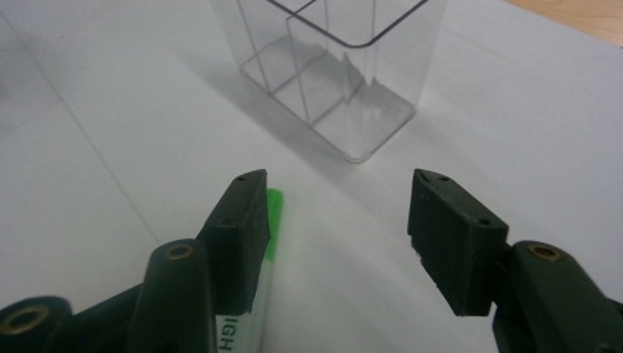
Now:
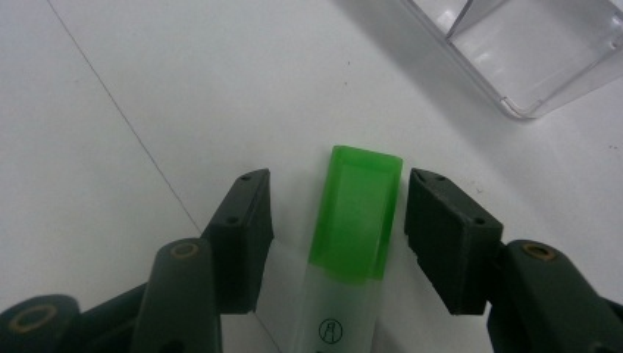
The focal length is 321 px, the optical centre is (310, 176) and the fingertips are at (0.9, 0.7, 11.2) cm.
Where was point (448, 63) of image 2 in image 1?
[313, 139]
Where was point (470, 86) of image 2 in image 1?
[326, 149]
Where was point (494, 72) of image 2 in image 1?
[339, 140]
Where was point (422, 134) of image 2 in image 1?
[300, 179]
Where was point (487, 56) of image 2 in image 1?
[334, 132]
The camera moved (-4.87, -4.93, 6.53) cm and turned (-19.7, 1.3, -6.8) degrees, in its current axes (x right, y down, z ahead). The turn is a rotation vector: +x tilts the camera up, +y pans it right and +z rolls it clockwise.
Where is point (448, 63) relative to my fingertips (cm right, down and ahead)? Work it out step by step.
In image 1: (313, 139)
Lens distortion: small
Corrected for the turn = (313, 139) rotated by (19.7, -1.3, 6.8) degrees = (317, 18)
Disparity in x = 317 − 448 = -131 px
Pixels from centre = 317 − 310 = 7 px
Depth = (focal length × move right − pixels from centre × move ahead) ÷ disparity = (321 × (-4.87) − 7 × 6.53) ÷ (-131) = (-1563.27 − 45.71) ÷ (-131) = -1608.98 ÷ (-131) = 12.3 cm
Right of the camera = (x − centre x) × depth ÷ focal length = (448 − 310) × 12.3 ÷ 321 = 5.3 cm
Down from the camera = (y − centre y) × depth ÷ focal length = (63 − 176) × 12.3 ÷ 321 = -4.3 cm
From the fingertips = (right, down, depth) − fingertips = (5.3, -4.3, 12.3) − (0.9, 0.7, 11.2) = (4.4, -5.0, 1.1) cm
Is that point where the fingertips would close? no
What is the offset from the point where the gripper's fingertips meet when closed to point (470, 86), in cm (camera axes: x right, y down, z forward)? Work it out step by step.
In image 1: (326, 149)
Lens distortion: small
Corrected for the turn = (326, 149) rotated by (19.7, -1.3, 6.8) degrees = (330, 32)
Disparity in x = 330 − 470 = -140 px
Pixels from centre = 330 − 310 = 20 px
Depth = (focal length × move right − pixels from centre × move ahead) ÷ disparity = (321 × (-4.87) − 20 × 6.53) ÷ (-140) = (-1563.27 − 130.6) ÷ (-140) = -1693.87 ÷ (-140) = 12.1 cm
Right of the camera = (x − centre x) × depth ÷ focal length = (470 − 310) × 12.1 ÷ 321 = 6.0 cm
Down from the camera = (y − centre y) × depth ÷ focal length = (86 − 176) × 12.1 ÷ 321 = -3.4 cm
From the fingertips = (right, down, depth) − fingertips = (6.0, -3.4, 12.1) − (0.9, 0.7, 11.2) = (5.1, -4.1, 0.9) cm
Is that point where the fingertips would close? no
